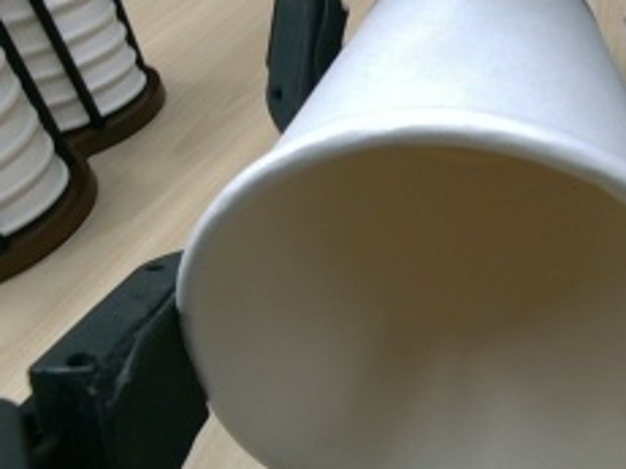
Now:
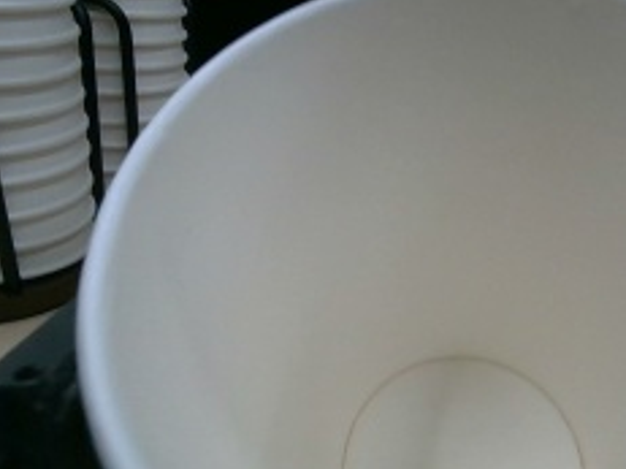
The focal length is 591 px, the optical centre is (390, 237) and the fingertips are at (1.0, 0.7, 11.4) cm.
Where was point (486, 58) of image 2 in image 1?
out of view
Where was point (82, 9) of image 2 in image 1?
out of view
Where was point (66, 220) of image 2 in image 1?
[24, 165]
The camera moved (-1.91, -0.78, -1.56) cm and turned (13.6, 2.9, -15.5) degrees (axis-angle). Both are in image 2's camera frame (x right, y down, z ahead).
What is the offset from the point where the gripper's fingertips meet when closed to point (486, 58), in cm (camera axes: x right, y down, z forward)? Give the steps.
Same point in image 1: out of view, so can't triangulate
Depth by eye ≈ 8.8 cm
Right of the camera = (x − centre x) × depth ÷ focal length = (486 − 390) × 8.8 ÷ 591 = 1.4 cm
Down from the camera = (y − centre y) × depth ÷ focal length = (58 − 237) × 8.8 ÷ 591 = -2.7 cm
From the fingertips = (right, down, depth) − fingertips = (1.4, -2.7, 8.8) − (1.0, 0.7, 11.4) = (0.4, -3.4, -2.6) cm
If I closed now, would that point be between the fingertips? no
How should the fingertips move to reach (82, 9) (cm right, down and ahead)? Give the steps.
Same point in image 1: out of view, so can't triangulate
Depth by eye ≈ 27.0 cm
Right of the camera ≈ -14.2 cm
Down from the camera ≈ -10.5 cm
From the fingertips = (right, down, depth) − fingertips = (-14.2, -10.5, 27.0) − (1.0, 0.7, 11.4) = (-15.2, -11.2, 15.6) cm
If I closed now, would that point be between the fingertips? no
